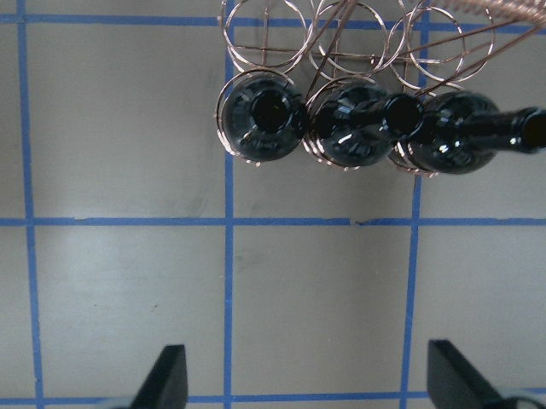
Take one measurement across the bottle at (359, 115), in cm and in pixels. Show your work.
Actual size ~ 7.0 cm
Endpoints: (337, 88), (388, 152)
Apparent size = sqrt((388 - 337)**2 + (152 - 88)**2) = 82 px
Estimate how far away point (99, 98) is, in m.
0.47
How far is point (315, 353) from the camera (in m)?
0.52
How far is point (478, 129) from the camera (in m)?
0.29
